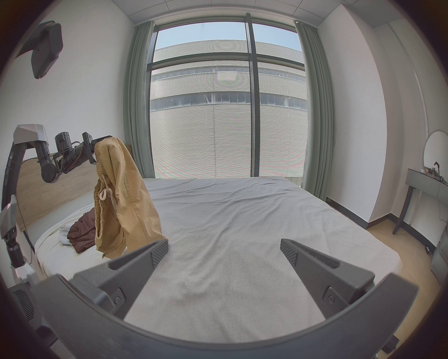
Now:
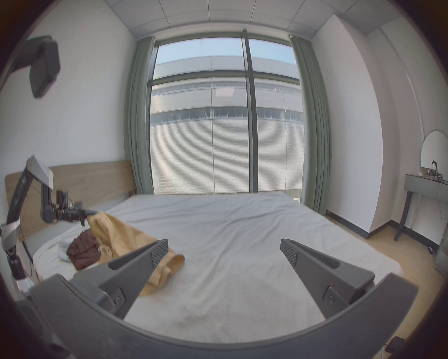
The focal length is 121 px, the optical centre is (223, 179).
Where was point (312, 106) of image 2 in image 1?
[316, 94]
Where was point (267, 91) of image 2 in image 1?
[271, 77]
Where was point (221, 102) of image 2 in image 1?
[223, 86]
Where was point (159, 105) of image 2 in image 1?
[159, 90]
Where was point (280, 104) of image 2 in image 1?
[283, 90]
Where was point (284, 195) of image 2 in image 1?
[285, 180]
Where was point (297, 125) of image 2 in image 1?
[301, 112]
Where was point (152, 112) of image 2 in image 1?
[152, 97]
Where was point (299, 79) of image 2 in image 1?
[304, 65]
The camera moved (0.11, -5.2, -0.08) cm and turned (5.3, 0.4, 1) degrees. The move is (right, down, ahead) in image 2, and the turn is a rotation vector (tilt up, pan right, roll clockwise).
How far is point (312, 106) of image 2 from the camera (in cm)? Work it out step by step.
In image 1: (316, 94)
Lens distortion: too large to triangulate
Depth by eye ≈ 121.8 cm
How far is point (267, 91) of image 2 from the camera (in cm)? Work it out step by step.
In image 1: (271, 77)
Lens distortion: too large to triangulate
Depth by eye ≈ 134.9 cm
